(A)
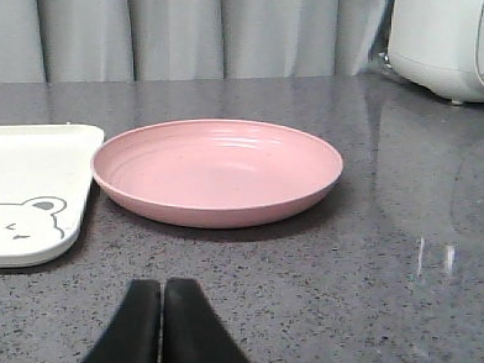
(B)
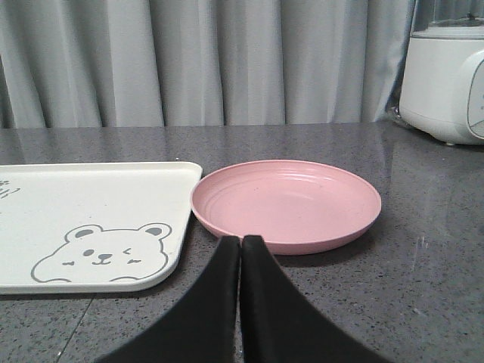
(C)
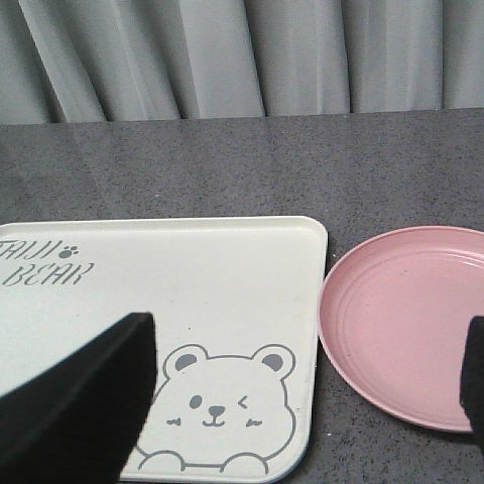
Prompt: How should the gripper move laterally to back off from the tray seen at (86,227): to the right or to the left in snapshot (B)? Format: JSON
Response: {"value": "right"}

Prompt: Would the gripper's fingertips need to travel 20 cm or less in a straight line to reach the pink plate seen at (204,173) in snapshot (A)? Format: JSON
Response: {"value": false}

